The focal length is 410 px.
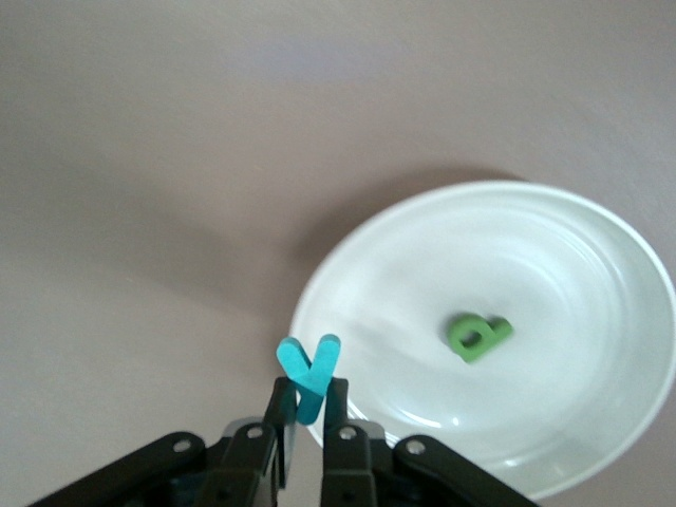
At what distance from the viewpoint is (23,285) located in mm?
235

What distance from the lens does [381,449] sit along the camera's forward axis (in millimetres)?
117

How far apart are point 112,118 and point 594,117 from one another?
234 mm

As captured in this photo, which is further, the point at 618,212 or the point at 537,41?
the point at 618,212

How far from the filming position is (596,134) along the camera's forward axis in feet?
0.641

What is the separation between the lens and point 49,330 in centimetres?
24.5

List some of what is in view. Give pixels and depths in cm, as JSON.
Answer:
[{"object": "round cream-beige plate", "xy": [590, 264], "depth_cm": 20.7}]

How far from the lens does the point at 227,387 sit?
254 millimetres

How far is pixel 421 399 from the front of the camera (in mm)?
246

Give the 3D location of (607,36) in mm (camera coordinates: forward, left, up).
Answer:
(181, -119, 98)

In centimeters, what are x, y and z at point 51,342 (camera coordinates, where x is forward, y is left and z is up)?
(24.8, 17.7, -5.4)

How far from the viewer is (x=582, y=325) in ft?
0.732

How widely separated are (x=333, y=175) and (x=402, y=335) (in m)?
0.097

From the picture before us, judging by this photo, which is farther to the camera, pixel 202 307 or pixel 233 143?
pixel 202 307

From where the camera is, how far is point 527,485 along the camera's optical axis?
0.245m

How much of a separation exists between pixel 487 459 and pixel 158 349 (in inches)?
8.41

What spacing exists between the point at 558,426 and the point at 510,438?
2.9cm

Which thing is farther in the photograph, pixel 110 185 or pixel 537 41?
pixel 110 185
